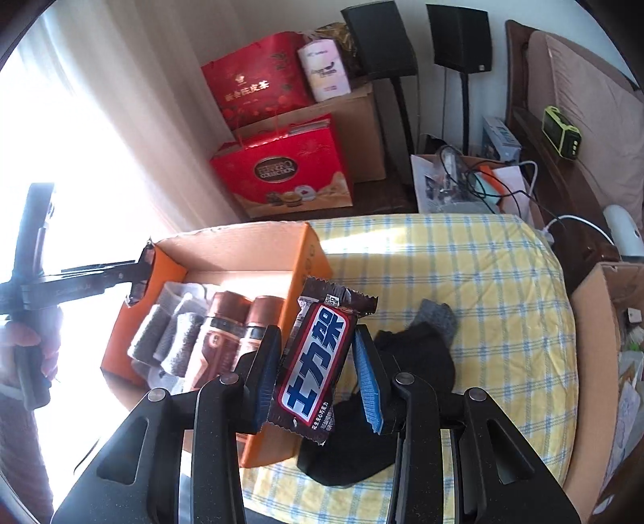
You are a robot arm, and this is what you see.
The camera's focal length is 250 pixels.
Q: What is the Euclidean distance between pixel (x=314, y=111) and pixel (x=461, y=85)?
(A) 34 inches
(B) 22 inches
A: (B) 22 inches
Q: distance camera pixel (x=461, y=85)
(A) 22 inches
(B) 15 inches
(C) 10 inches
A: (A) 22 inches
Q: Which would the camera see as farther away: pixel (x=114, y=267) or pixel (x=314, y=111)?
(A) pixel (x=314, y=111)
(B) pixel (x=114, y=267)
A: (A) pixel (x=314, y=111)
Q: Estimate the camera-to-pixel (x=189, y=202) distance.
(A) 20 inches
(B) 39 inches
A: (A) 20 inches
